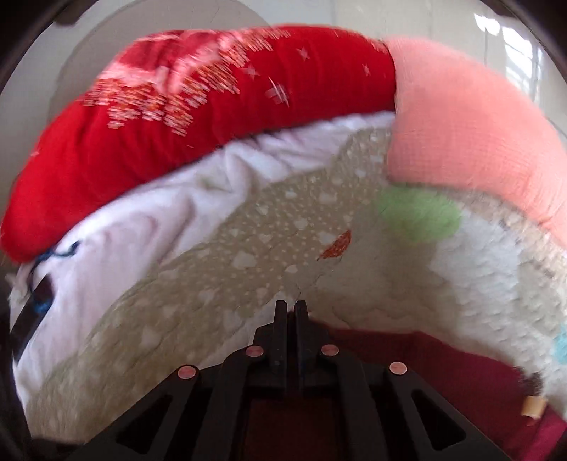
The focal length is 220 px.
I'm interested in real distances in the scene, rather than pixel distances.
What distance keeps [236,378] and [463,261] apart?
0.608 feet

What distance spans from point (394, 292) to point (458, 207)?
125 mm

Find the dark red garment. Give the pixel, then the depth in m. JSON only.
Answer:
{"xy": [443, 383], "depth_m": 0.083}

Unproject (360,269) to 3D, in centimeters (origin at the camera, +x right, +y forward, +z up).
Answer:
(5.5, 15.1, -1.3)

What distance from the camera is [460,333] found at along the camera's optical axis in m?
0.11

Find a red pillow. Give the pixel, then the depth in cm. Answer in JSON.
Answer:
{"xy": [177, 117], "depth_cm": 18.8}

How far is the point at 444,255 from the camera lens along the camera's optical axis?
0.14 m

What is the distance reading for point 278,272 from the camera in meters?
0.16

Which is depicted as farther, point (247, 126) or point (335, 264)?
point (247, 126)

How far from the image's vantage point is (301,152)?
26.5 cm

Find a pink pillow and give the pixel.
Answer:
(478, 142)

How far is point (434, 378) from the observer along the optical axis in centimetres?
8.7

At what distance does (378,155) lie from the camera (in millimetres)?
227

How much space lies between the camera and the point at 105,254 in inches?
7.48

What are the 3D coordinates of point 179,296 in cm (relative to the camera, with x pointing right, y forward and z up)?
(-7.7, 14.6, -3.3)

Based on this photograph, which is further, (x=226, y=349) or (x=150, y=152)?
(x=150, y=152)

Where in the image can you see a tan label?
(533, 406)

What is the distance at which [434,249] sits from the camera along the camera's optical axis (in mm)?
149

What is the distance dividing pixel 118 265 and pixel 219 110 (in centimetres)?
20.3
